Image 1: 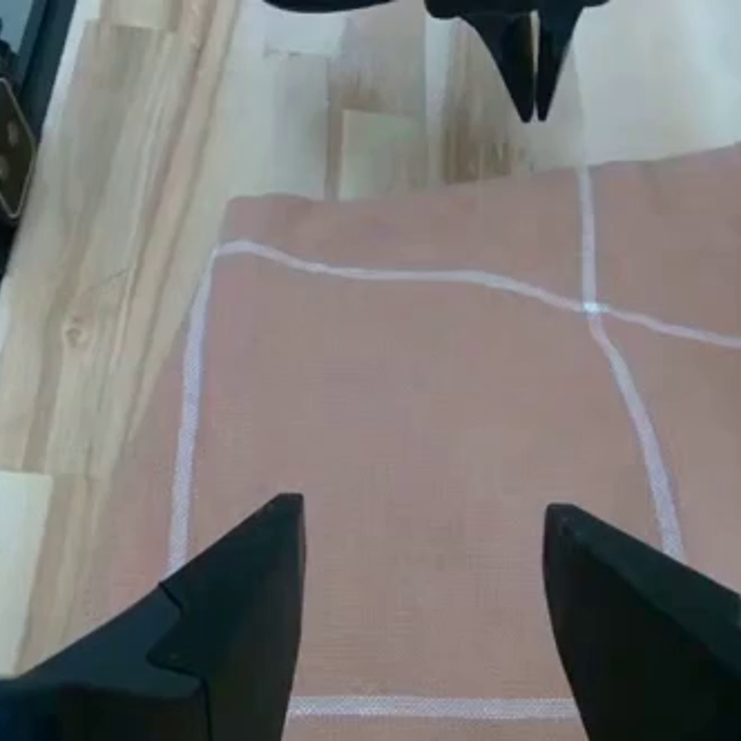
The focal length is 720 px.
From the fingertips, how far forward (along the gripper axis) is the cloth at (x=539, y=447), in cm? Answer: That'd be 18.7 cm.
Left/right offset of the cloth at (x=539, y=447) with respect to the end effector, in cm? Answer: Roughly 6.6 cm right.
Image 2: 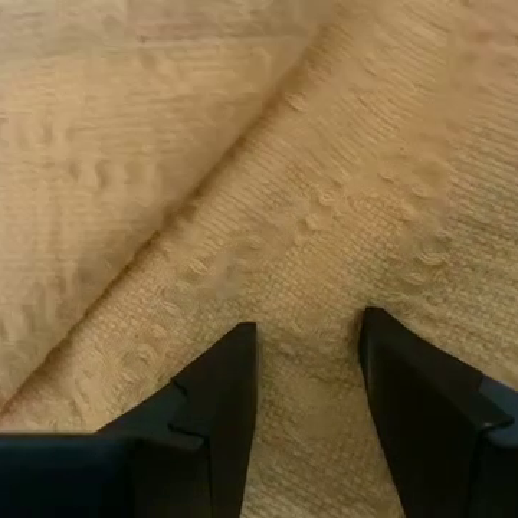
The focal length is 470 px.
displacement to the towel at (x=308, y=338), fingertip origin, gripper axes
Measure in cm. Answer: Should be 0.1 cm left, 0.4 cm up and 0.4 cm back.
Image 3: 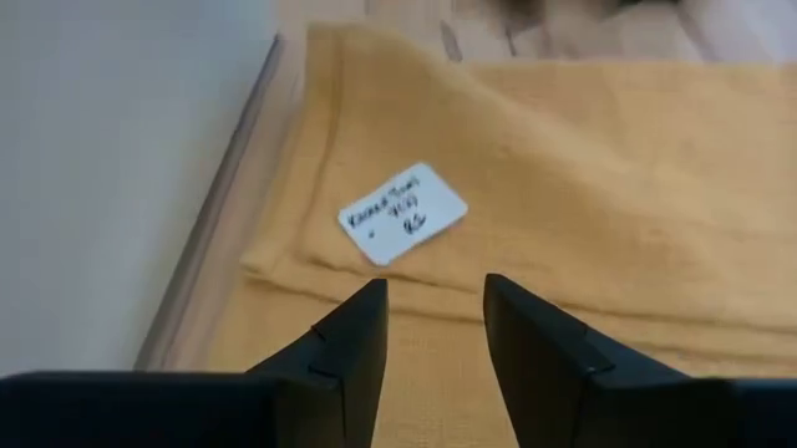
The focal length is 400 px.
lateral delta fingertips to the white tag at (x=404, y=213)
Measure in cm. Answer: Looks like 0.9 cm left.
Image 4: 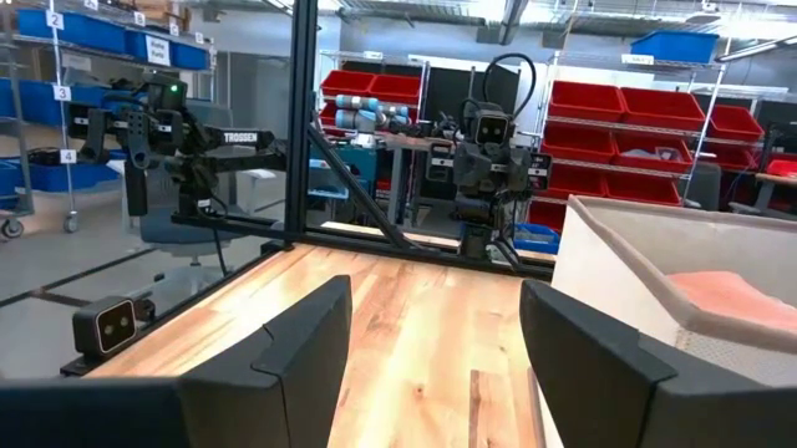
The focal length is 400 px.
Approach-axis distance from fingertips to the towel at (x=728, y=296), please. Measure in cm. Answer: I'd say 19.3 cm.
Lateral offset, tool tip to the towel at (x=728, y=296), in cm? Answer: It's 26.2 cm right.
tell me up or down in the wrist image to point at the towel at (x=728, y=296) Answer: Down.
